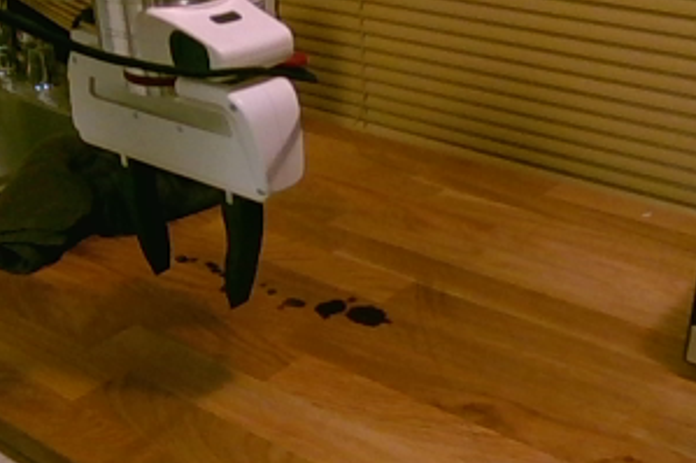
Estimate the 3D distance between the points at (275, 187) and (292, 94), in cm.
5.8
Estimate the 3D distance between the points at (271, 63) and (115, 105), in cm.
14.1
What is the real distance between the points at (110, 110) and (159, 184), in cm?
6.5
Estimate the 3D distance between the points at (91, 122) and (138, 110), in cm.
5.9
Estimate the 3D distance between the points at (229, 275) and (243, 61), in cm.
16.2
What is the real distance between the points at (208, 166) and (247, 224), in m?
0.049
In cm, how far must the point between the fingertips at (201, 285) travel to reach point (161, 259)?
4.1
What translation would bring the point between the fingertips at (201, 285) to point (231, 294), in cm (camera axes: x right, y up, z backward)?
3.0, -0.8, 3.7
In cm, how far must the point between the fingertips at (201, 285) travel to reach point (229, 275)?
5.3
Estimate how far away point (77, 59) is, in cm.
63.9
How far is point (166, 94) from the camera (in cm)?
60.0
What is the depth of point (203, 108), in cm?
58.3
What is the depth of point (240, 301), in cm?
65.9
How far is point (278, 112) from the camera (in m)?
0.564
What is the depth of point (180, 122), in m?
0.599
